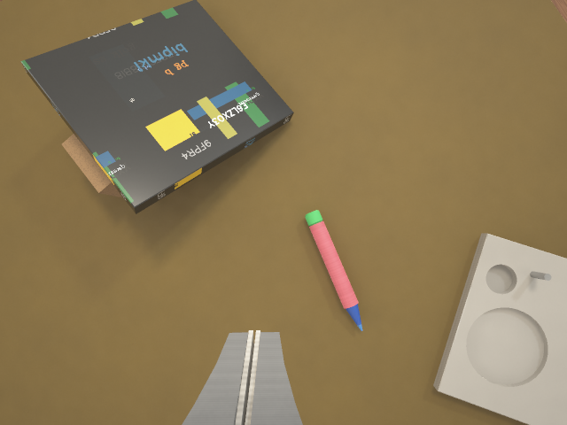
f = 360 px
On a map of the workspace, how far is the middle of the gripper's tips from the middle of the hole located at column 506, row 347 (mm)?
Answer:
145
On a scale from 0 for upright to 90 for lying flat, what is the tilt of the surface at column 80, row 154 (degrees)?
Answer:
90
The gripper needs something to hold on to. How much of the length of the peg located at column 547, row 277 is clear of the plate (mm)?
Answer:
15
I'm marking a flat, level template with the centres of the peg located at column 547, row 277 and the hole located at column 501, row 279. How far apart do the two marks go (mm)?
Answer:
20
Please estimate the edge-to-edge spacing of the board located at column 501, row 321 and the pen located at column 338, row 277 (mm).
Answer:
56
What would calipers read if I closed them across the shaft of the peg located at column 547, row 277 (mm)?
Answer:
4
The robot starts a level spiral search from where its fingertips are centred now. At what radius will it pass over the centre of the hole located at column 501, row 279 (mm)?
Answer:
138
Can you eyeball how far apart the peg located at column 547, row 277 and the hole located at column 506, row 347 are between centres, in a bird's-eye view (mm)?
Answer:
50
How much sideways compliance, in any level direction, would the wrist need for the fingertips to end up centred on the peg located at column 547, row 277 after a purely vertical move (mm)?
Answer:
158
